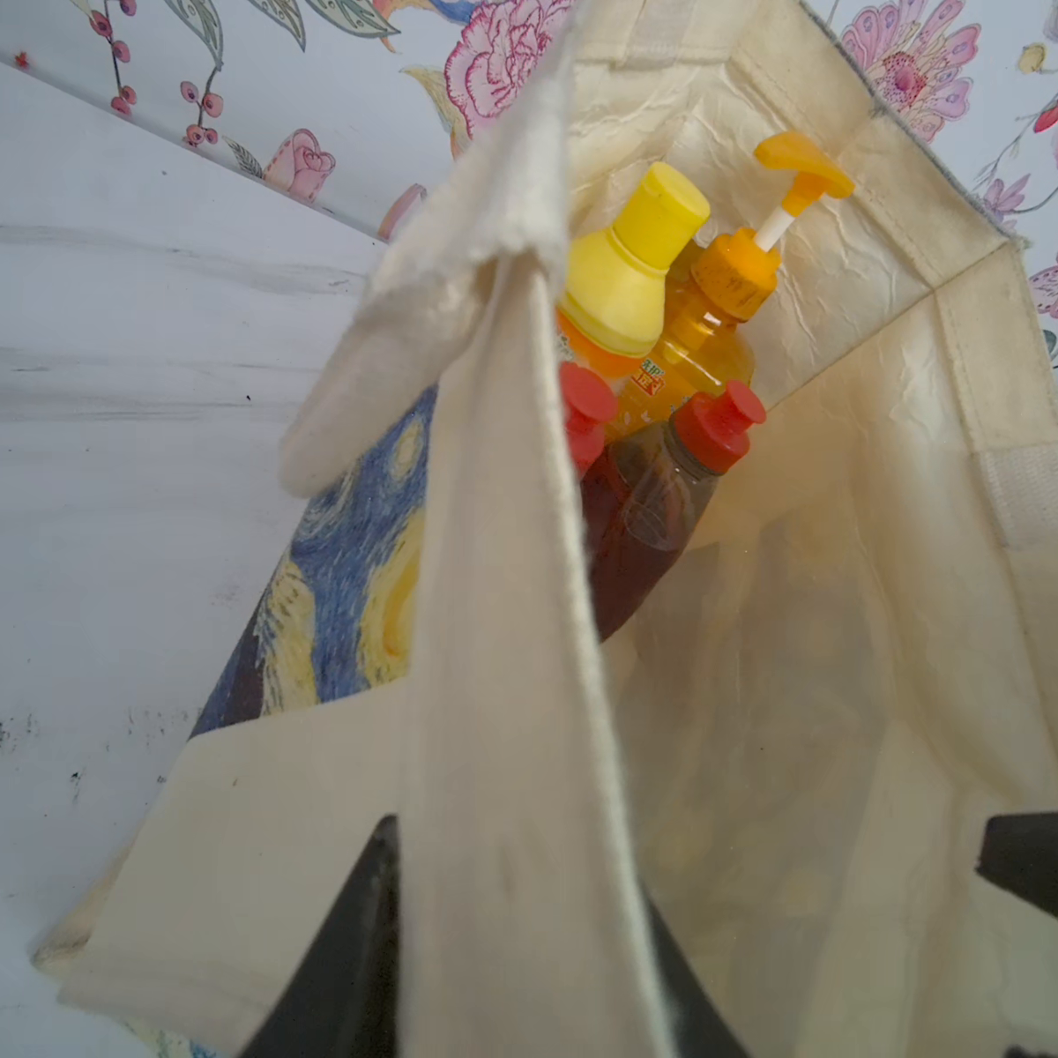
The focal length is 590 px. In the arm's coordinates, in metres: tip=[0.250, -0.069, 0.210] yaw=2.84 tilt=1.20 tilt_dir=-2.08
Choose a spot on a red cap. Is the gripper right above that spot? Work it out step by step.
Red cap: pixel (711, 420)
Where the gripper would land: (257, 959)
Error right in the image ≈ 0.093 m
Error up in the image ≈ 0.145 m
Image right, in the arm's axes = (cos(yaw), sin(yaw)) = (cos(2.84), sin(2.84)) = (-0.955, 0.297)
Image up, in the arm's axes = (-sin(yaw), cos(yaw)) = (-0.297, -0.955)
Move = error right × image right + error up × image up = 0.093 × (-0.955, 0.297) + 0.145 × (-0.297, -0.955) = (-0.132, -0.111) m
Goal = tip + move = (0.250, -0.069) + (-0.132, -0.111) = (0.118, -0.180) m
Distance to move = √((-0.132)² + (-0.111)²) = 0.172 m
Lined up (within 0.02 m)? 0.172 ≥ 0.02, so no
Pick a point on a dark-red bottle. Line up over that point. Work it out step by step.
Dark-red bottle: pixel (647, 487)
Where the gripper would land: (257, 959)
Error right in the image ≈ 0.087 m
Error up in the image ≈ 0.137 m
Image right, in the arm's axes = (cos(yaw), sin(yaw)) = (cos(2.84), sin(2.84)) = (-0.955, 0.297)
Image up, in the arm's axes = (-sin(yaw), cos(yaw)) = (-0.297, -0.955)
Move = error right × image right + error up × image up = 0.087 × (-0.955, 0.297) + 0.137 × (-0.297, -0.955) = (-0.124, -0.105) m
Goal = tip + move = (0.250, -0.069) + (-0.124, -0.105) = (0.126, -0.174) m
Distance to move = √((-0.124)² + (-0.105)²) = 0.162 m
Lined up already (within 0.02 m)? 0.162 ≥ 0.02, so no
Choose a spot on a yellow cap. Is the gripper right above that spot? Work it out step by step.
Yellow cap: pixel (782, 152)
Where the gripper would land: (257, 959)
Error right in the image ≈ 0.088 m
Error up in the image ≈ 0.216 m
Image right, in the arm's axes = (cos(yaw), sin(yaw)) = (cos(2.84), sin(2.84)) = (-0.955, 0.297)
Image up, in the arm's axes = (-sin(yaw), cos(yaw)) = (-0.297, -0.955)
Move = error right × image right + error up × image up = 0.088 × (-0.955, 0.297) + 0.216 × (-0.297, -0.955) = (-0.148, -0.180) m
Goal = tip + move = (0.250, -0.069) + (-0.148, -0.180) = (0.102, -0.249) m
Distance to move = √((-0.148)² + (-0.180)²) = 0.233 m
Lined up (within 0.02 m)? 0.233 ≥ 0.02, so no
